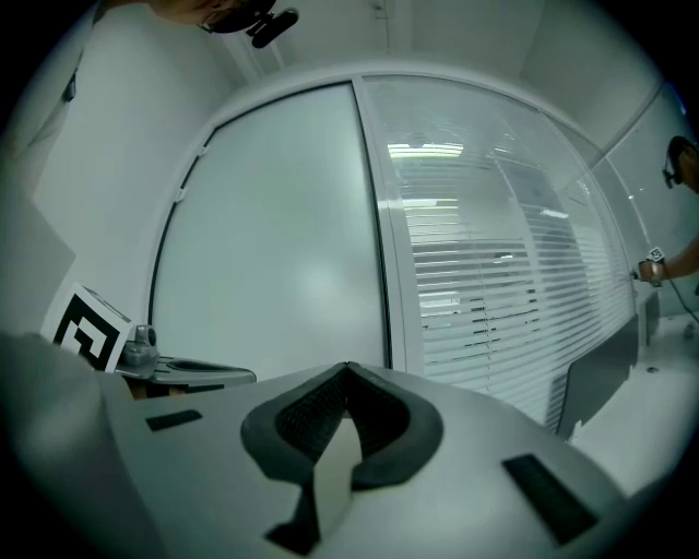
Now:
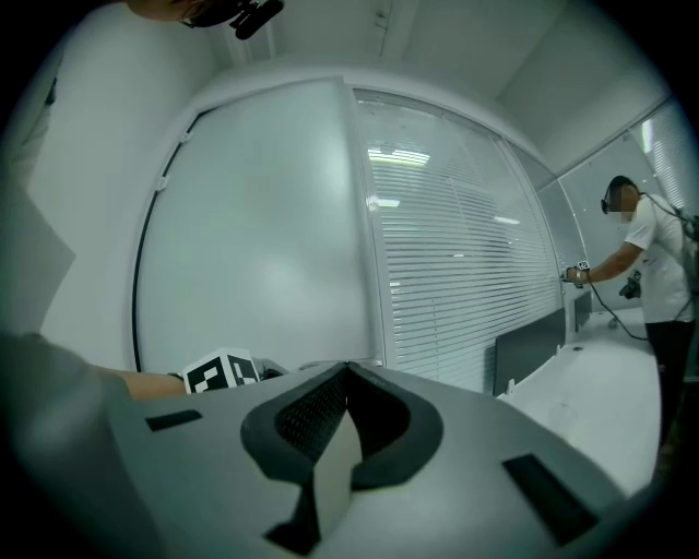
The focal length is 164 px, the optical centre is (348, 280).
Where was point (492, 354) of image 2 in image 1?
[558, 386]
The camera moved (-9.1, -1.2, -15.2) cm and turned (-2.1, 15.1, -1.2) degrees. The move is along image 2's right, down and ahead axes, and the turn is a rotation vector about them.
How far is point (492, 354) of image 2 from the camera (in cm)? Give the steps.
Same point in image 1: (558, 386)
Lens distortion: too large to triangulate
Depth ≈ 47.1 cm
